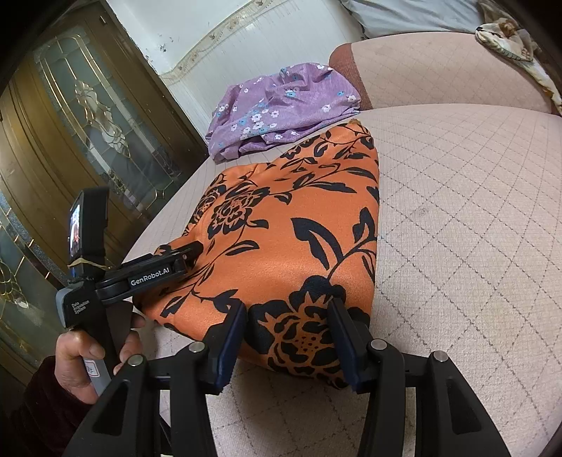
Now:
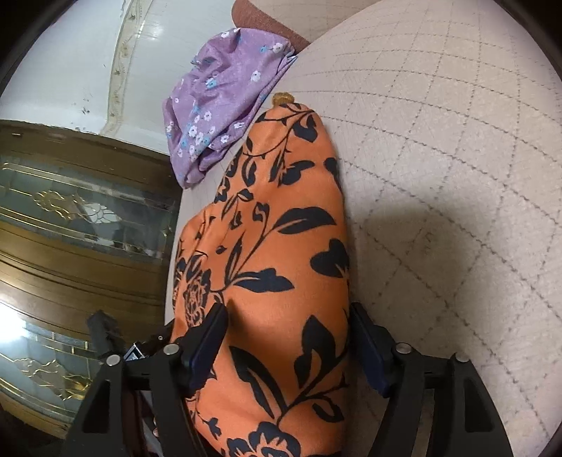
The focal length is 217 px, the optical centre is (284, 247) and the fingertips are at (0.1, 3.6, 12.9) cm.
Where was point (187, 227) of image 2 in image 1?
[234, 170]
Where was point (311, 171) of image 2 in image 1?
[369, 158]
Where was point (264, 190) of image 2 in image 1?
[328, 161]
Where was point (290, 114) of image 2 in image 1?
[361, 131]
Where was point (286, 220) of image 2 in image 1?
[352, 169]
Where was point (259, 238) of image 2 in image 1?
[333, 171]
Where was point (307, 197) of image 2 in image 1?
[365, 166]
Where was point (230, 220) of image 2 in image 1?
[293, 169]
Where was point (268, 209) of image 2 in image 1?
[338, 164]
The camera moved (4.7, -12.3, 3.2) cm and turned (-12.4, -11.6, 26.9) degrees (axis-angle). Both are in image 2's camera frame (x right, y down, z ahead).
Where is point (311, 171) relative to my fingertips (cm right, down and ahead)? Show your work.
In image 1: (369, 158)
Lens distortion: too large to triangulate
Depth ≈ 12.8 cm
Right of the camera ≈ 1.7 cm
Down from the camera ≈ -4.7 cm
Offset = (right, down, depth) − fingertips = (1.7, -4.7, 12.8) − (0.1, 3.6, 12.9) = (1.6, -8.3, -0.1) cm
Would closing now pinch that exact spot? no
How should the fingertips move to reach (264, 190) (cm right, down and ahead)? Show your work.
In image 1: (328, 161)
Lens distortion: too large to triangulate
Depth ≈ 16.1 cm
Right of the camera = (x − centre x) × depth ÷ focal length = (264 − 284) × 16.1 ÷ 217 = -1.5 cm
Down from the camera = (y − centre y) × depth ÷ focal length = (190 − 247) × 16.1 ÷ 217 = -4.2 cm
Offset = (right, down, depth) − fingertips = (-1.5, -4.2, 16.1) − (0.1, 3.6, 12.9) = (-1.6, -7.8, 3.2) cm
Would closing now pinch that exact spot? no
